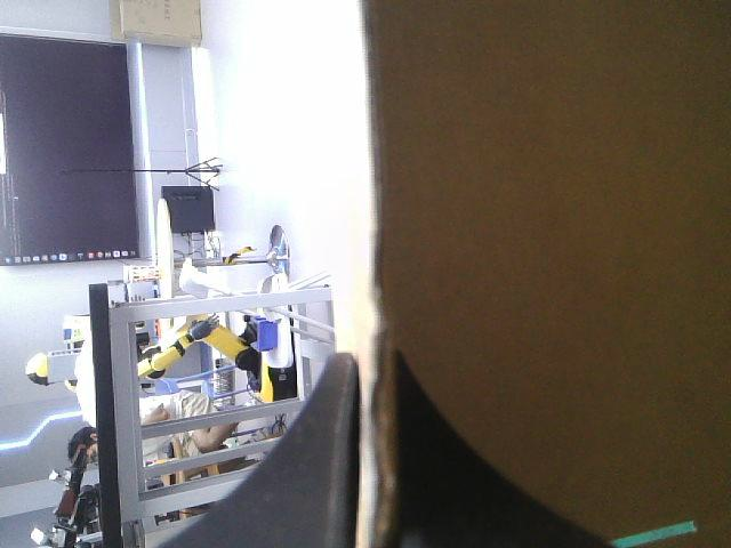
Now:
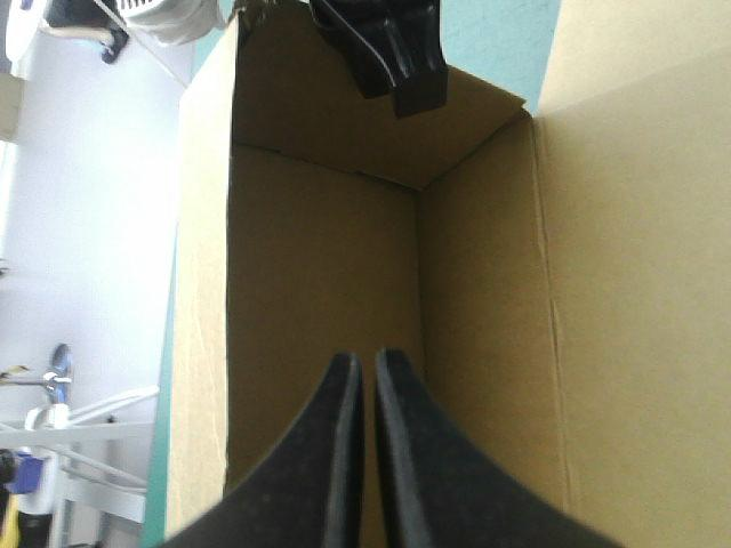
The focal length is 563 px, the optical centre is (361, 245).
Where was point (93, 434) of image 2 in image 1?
[312, 296]
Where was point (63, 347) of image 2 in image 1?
[277, 228]
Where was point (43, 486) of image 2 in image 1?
[280, 344]
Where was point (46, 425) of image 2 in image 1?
[273, 292]
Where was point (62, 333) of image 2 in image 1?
[274, 216]
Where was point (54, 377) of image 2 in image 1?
[275, 255]
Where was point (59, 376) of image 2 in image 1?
[279, 254]
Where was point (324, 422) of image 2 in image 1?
on the gripper
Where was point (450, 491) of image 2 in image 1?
on the gripper
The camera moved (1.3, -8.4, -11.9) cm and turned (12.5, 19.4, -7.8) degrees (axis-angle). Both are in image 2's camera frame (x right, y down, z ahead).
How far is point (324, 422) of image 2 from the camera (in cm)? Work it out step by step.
In image 1: it moves with the camera, so can't triangulate
Depth ≈ 8.7 cm
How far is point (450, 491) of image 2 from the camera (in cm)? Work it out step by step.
In image 1: it moves with the camera, so can't triangulate
Depth ≈ 6.9 cm
